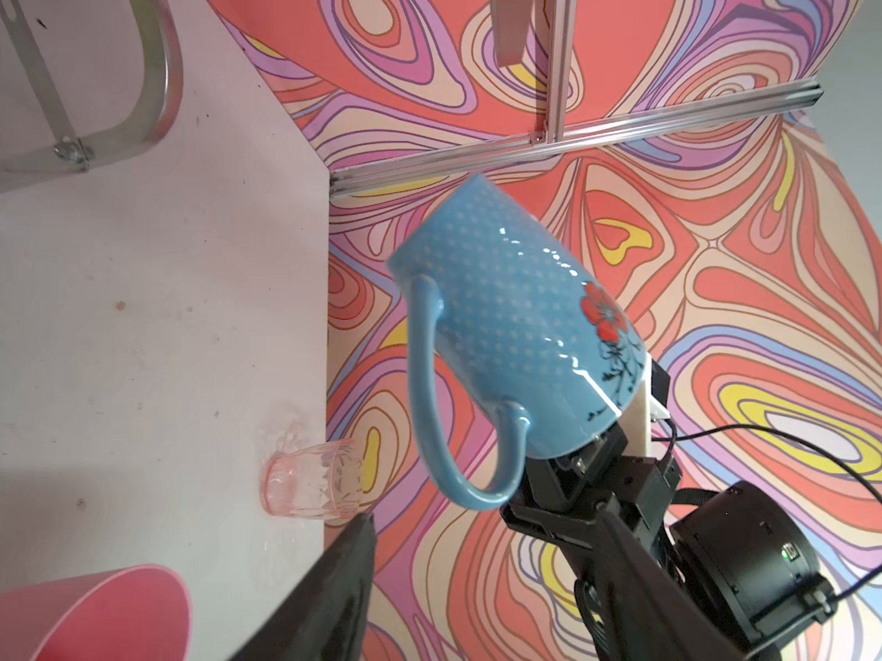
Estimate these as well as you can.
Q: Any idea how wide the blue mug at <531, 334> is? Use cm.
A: 10.4 centimeters or so.
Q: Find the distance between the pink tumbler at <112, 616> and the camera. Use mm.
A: 206 millimeters from the camera.
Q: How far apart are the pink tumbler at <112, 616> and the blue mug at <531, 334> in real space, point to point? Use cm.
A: approx 27.8 centimeters
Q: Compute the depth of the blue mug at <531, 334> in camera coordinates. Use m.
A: The depth is 0.139 meters.
